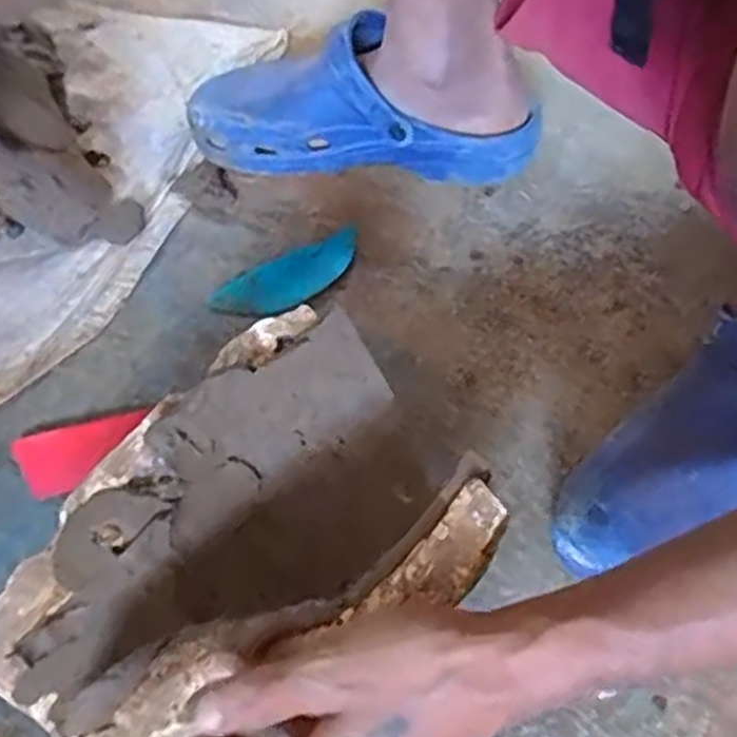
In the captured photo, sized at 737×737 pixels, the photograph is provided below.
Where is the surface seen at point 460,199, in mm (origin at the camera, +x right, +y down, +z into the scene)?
(72, -132, 633)

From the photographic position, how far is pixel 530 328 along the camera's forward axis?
55.7 centimetres

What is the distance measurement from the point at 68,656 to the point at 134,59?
552 mm

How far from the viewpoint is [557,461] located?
49.6 cm

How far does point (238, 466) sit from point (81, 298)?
0.225m

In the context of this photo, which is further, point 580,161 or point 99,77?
point 99,77

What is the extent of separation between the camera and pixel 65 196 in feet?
1.993

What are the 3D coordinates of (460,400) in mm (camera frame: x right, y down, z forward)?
(61, 21, 532)

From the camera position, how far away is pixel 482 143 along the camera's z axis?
611mm

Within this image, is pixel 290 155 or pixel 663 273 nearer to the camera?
pixel 663 273

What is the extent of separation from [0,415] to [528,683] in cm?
38.6

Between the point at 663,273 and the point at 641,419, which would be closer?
the point at 641,419

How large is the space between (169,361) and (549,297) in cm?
26.9

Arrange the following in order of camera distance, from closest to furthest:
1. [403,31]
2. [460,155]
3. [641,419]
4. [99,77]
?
[641,419] < [403,31] < [460,155] < [99,77]

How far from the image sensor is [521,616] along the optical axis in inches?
11.91

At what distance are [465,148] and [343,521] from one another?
0.978 ft

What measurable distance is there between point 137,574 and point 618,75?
40.1 centimetres

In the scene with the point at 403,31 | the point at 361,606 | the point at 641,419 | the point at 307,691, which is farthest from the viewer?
the point at 403,31

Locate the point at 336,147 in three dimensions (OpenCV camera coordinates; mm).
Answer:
(-24, -170, 626)

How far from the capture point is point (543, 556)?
0.458 m

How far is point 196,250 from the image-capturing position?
2.016 ft

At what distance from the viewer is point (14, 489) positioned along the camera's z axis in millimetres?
500

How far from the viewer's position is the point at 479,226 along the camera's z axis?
616 millimetres
